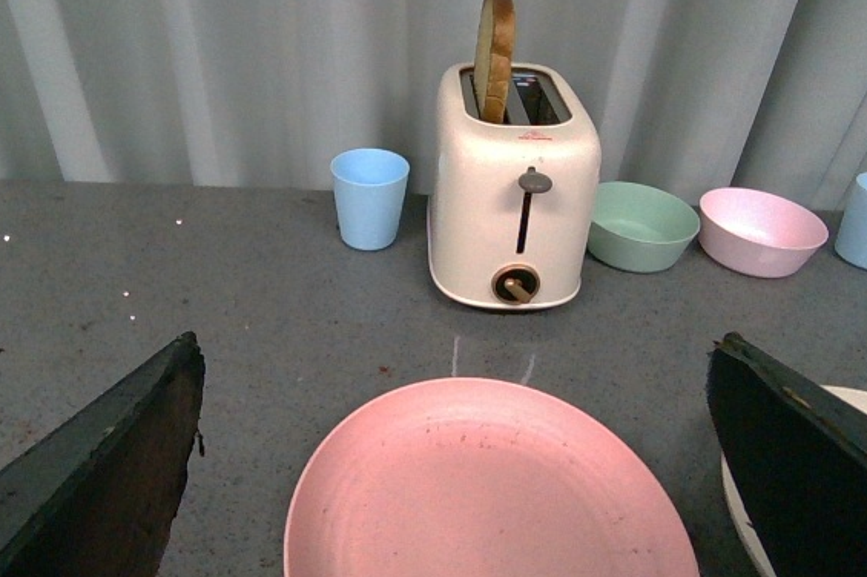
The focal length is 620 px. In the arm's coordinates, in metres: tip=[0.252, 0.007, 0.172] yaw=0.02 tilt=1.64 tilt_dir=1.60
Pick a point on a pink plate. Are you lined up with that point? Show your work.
Pink plate: at (491, 496)
Where the gripper would land if it went straight down: below the picture
Gap right in the picture ≈ 0.058 m
Gap up in the picture ≈ 0.196 m
Picture right, in the arm's axes = (cos(yaw), sin(yaw)) = (cos(0.02), sin(0.02)) = (1.000, 0.020)
Picture up, in the arm's axes = (-sin(yaw), cos(yaw)) = (-0.020, 1.000)
Move = gap right × picture right + gap up × picture up = 0.058 × (1.000, 0.020) + 0.196 × (-0.020, 1.000) = (0.054, 0.197) m
Goal = tip + move = (0.252, 0.007) + (0.054, 0.197) = (0.306, 0.204) m
Distance to move = √(0.054² + 0.197²) = 0.204 m
Lined up (within 0.02 m)? 0.204 ≥ 0.02, so no
